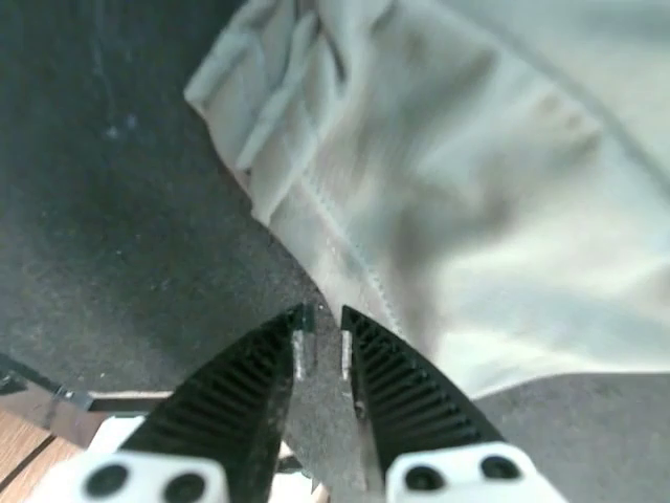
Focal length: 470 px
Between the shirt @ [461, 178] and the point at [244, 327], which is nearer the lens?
The shirt @ [461, 178] is the nearer one.

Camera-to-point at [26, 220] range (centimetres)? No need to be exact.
Its depth is about 14cm.

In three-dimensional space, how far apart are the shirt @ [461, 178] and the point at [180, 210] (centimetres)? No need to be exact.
8cm

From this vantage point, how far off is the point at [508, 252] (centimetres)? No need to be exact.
The camera is 13cm from the point at [508, 252].

